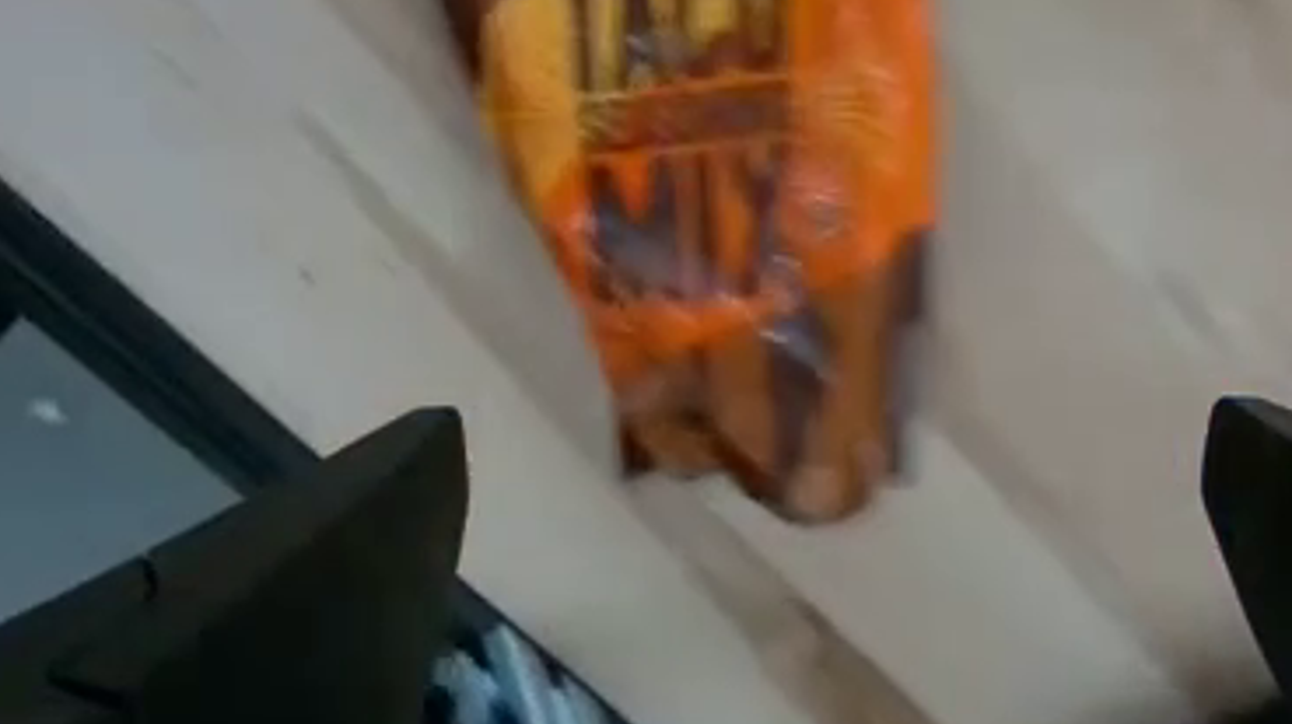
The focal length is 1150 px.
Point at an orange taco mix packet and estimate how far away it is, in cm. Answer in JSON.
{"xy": [709, 211], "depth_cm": 17.0}
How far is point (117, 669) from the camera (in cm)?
6.0
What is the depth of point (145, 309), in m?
0.209
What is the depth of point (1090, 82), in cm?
17.7
